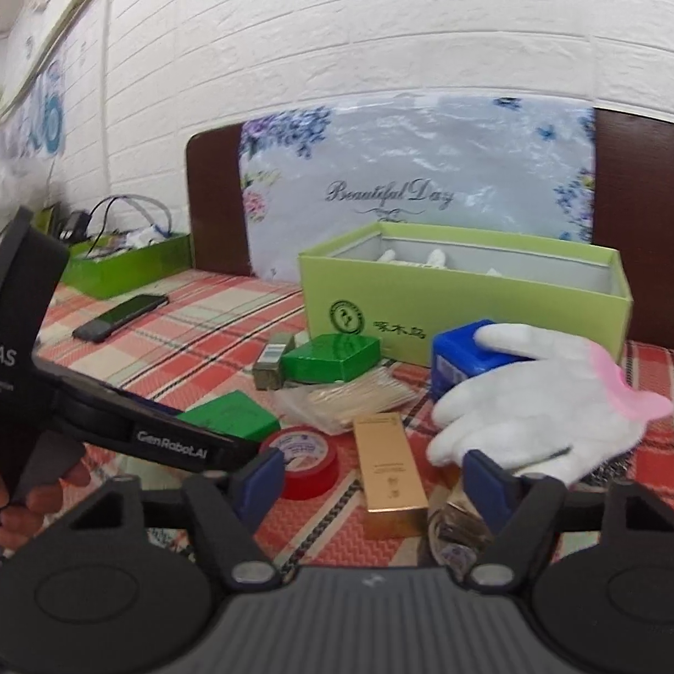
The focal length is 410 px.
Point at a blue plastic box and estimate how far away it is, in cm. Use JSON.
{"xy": [459, 352], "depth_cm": 25.9}
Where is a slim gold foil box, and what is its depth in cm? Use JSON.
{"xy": [390, 470], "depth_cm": 20.9}
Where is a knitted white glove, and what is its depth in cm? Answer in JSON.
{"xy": [536, 407], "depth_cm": 20.3}
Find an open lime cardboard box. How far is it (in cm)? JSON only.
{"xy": [459, 313], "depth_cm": 30.7}
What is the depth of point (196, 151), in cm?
59.9
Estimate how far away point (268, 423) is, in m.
0.252
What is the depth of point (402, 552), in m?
0.189
